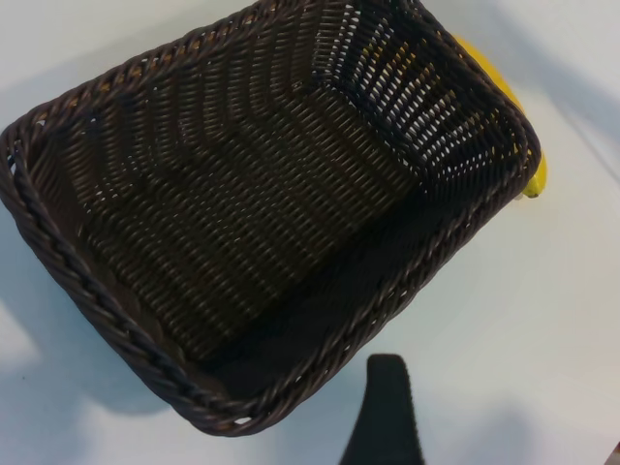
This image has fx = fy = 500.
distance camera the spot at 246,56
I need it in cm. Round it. 24 centimeters
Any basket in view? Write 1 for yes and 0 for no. 1
